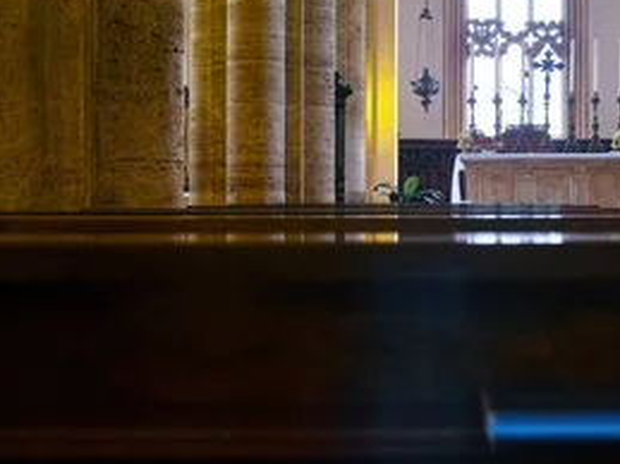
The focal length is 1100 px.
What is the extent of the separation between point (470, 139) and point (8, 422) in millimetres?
20291

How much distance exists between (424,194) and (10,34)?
1579 centimetres

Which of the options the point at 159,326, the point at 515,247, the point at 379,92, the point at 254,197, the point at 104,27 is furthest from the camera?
the point at 379,92

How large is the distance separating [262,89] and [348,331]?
8.20 m

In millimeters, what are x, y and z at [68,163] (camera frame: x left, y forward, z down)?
(1060, 5093, -306)

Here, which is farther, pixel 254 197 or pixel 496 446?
pixel 254 197

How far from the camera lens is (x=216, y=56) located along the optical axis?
10.00 meters

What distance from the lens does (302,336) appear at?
1501mm

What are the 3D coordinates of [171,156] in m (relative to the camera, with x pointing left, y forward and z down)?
(0.67, 5.57, -0.37)

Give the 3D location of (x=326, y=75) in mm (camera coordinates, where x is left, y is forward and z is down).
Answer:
(-182, 11736, -1665)

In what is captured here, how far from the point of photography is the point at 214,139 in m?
9.94

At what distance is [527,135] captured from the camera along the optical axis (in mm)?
19944

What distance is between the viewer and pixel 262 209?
6.69 m

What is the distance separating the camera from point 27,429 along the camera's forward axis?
158cm

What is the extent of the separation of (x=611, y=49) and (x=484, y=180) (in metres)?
11.1

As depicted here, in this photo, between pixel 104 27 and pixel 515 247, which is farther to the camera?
pixel 104 27

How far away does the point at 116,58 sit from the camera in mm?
5301

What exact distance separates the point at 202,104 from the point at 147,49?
4.69m

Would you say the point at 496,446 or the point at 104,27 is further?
the point at 104,27

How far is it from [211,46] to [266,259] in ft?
29.5

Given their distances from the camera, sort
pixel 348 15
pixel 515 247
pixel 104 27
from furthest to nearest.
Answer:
pixel 348 15 → pixel 104 27 → pixel 515 247

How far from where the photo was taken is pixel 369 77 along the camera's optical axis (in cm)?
2189

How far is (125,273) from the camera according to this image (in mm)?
1295
